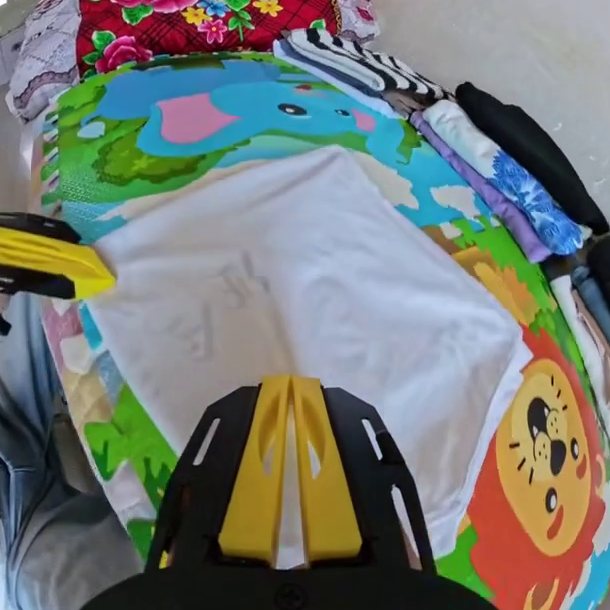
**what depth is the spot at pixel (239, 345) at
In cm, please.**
About 20.6 cm from the camera.

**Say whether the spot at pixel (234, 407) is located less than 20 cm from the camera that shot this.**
yes

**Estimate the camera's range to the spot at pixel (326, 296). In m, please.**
Maybe 0.247 m.

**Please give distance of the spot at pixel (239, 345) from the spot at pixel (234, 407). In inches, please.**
Approximately 4.7 in.

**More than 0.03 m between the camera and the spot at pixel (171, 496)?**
yes

